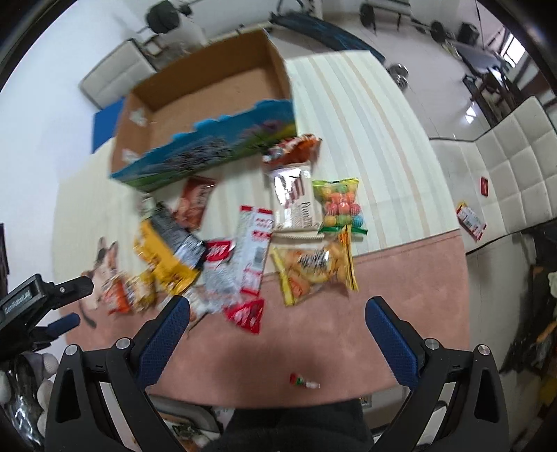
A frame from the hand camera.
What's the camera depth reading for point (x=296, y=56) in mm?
1254
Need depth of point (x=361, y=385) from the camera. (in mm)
265
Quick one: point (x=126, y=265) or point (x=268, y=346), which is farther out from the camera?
point (x=126, y=265)
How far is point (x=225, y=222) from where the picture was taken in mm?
347
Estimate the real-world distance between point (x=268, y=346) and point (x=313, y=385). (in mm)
102
